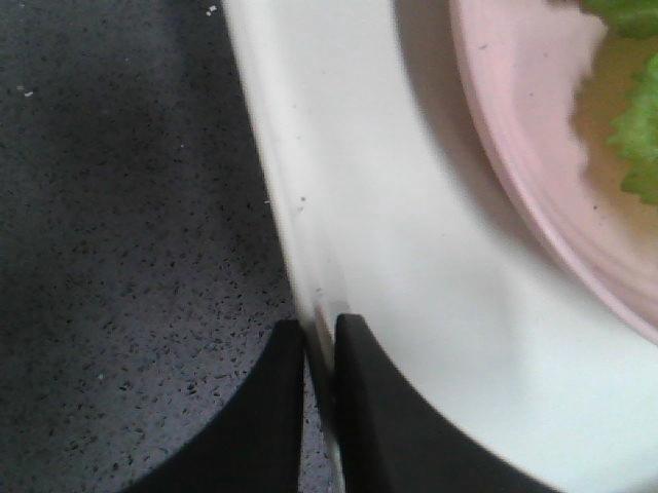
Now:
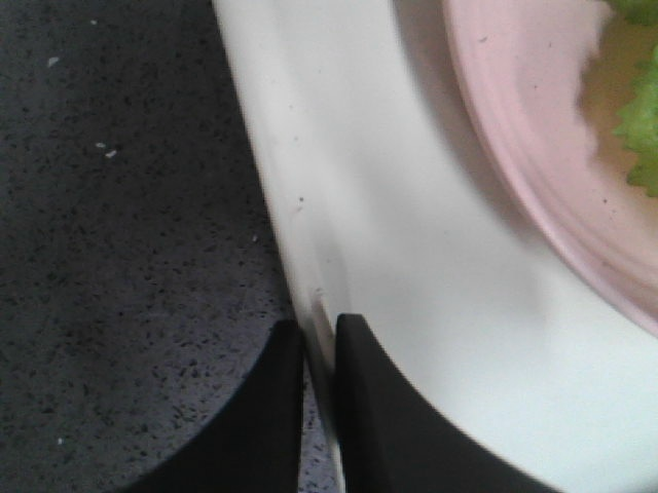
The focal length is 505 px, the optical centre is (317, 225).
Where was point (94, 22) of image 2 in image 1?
[22, 5]
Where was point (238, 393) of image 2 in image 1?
on the gripper
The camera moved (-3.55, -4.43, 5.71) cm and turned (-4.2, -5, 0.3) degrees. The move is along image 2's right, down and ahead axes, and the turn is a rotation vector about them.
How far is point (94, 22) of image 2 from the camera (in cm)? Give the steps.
Match in image 1: (22, 5)
Lens distortion: small
With the camera's turn undone = (22, 5) rotated by (4.2, 5, -0.3) degrees = (68, -28)
Parallax in y = -28 - 22 = -50 px
Pixels from centre = -28 - 225 = -253 px
Depth = (focal length * move down - pixels from centre * move ahead) / parallax = (505 * (-4.43) - (-253) * 5.71) / (-50) = (-2237.15 - (-1444.63)) / (-50) = -792.52 / (-50) = 15.9 cm
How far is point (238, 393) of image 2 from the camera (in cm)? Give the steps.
Match in image 1: it moves with the camera, so can't triangulate
Depth: about 8.3 cm
